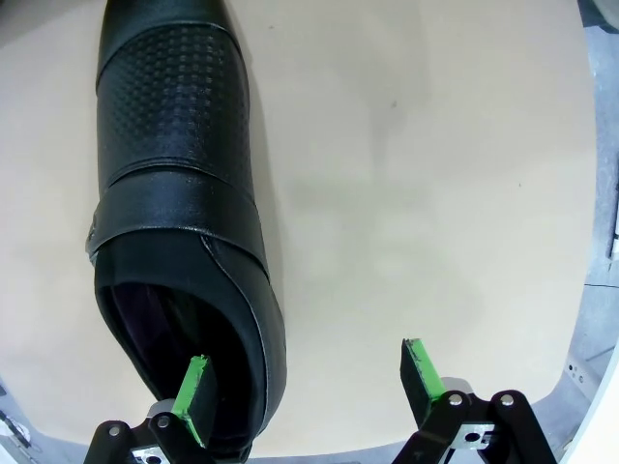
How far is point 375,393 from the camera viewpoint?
0.254 m

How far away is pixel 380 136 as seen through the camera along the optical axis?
192 millimetres

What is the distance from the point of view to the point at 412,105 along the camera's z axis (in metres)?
0.186

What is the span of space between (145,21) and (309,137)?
109mm

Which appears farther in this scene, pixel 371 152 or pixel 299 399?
pixel 299 399

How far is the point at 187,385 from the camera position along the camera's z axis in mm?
114

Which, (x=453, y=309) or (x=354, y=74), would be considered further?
(x=453, y=309)

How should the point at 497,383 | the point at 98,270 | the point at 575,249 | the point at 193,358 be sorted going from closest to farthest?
1. the point at 98,270
2. the point at 193,358
3. the point at 575,249
4. the point at 497,383

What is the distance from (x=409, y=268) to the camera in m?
0.219

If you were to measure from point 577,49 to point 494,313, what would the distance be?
20.6 cm

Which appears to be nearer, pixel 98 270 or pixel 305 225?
pixel 98 270

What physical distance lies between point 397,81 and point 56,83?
8.63 inches

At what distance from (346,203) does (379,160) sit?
0.103ft

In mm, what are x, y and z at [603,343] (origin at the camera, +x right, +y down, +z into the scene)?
(1511, 518, 1293)

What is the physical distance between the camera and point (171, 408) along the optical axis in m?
0.101

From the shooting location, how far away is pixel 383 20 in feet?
0.555

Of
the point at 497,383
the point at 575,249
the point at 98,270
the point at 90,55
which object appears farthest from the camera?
the point at 497,383

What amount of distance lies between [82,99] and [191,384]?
0.188 metres

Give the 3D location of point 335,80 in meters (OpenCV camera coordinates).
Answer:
(0.015, -0.090, 0.182)

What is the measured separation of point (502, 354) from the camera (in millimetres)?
245

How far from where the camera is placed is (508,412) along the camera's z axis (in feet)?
0.270

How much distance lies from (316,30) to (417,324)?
199 mm

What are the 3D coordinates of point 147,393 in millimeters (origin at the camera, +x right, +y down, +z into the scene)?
(-136, 128, 258)
